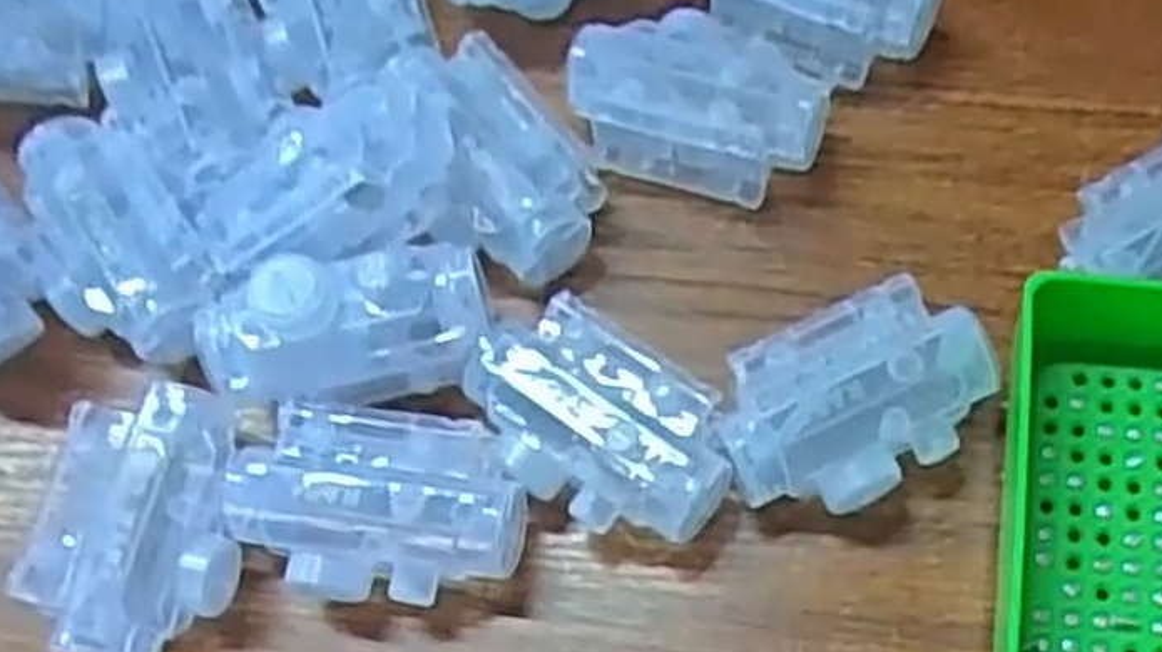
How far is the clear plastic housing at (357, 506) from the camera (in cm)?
31.7
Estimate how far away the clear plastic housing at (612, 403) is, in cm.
32.1
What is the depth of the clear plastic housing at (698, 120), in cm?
35.2
